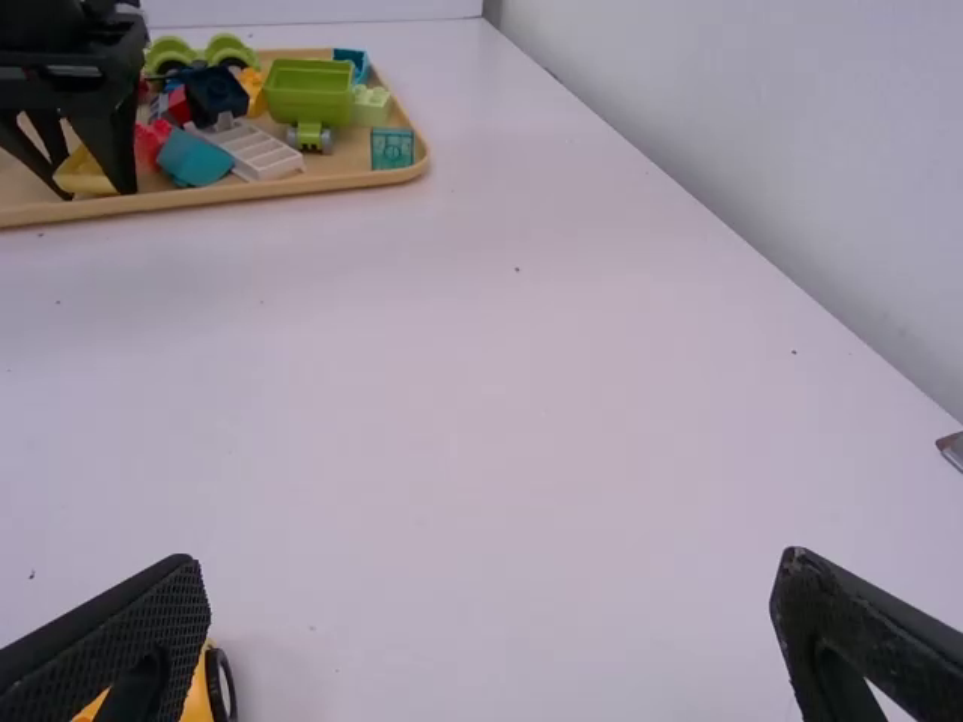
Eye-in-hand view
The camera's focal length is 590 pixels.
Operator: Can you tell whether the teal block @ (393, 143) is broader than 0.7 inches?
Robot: Yep
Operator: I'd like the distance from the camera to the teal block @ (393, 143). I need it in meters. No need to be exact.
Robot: About 0.45 meters
